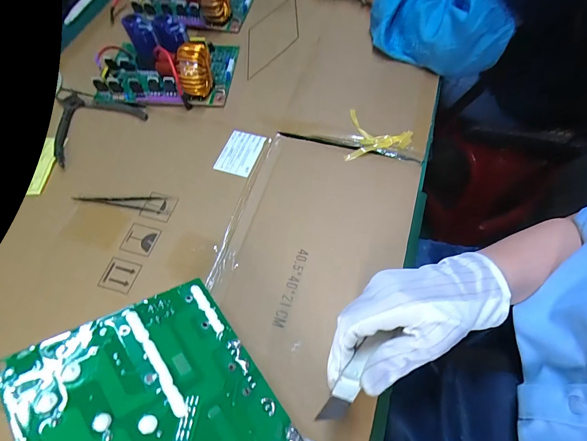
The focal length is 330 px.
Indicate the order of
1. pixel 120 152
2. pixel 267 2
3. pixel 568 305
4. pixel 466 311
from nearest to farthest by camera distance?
1. pixel 466 311
2. pixel 568 305
3. pixel 120 152
4. pixel 267 2

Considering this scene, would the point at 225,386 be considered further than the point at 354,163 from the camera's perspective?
No

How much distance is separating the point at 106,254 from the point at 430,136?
0.435 meters

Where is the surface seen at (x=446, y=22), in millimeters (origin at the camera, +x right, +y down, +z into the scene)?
(204, -263, 442)

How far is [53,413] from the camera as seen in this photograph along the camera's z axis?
20.0 centimetres

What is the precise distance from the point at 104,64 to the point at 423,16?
47.3cm

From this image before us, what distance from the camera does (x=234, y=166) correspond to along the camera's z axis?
439 mm

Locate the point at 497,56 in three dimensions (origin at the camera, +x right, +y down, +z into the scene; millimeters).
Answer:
(289, -230, 464)

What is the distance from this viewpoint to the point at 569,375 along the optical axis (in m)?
0.258

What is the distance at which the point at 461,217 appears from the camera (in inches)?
36.57

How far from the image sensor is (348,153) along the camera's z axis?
0.437 m

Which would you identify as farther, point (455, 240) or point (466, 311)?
point (455, 240)

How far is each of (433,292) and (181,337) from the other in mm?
194

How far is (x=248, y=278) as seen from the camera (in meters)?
0.378

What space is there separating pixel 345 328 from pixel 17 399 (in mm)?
206

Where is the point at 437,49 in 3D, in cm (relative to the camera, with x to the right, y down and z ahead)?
(20.3, -23.9, 46.5)

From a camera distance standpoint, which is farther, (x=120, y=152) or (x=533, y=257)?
(x=120, y=152)

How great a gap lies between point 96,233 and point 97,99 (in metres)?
0.220

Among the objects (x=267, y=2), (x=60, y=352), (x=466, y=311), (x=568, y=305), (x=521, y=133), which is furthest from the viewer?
(x=521, y=133)

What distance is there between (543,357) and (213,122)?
47.4 cm

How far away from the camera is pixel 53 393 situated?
0.674 ft

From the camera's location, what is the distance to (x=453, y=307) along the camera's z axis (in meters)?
0.239

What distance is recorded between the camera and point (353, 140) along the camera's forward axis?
0.443 meters
